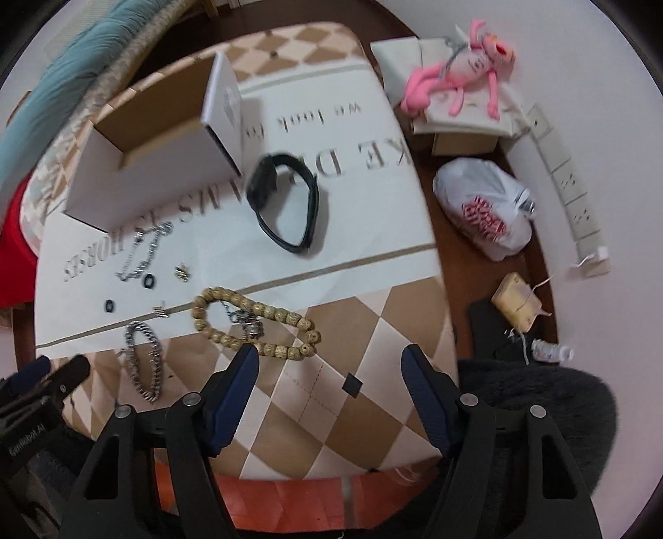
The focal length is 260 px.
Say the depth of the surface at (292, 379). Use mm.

Close to 171mm.

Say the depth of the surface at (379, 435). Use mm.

Close to 161mm.

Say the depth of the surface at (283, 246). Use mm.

Close to 180mm.

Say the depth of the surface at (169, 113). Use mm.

Close to 196mm.

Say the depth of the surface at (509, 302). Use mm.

Close to 517mm.

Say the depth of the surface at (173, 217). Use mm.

Close to 197mm.

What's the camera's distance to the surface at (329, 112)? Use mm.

206mm.

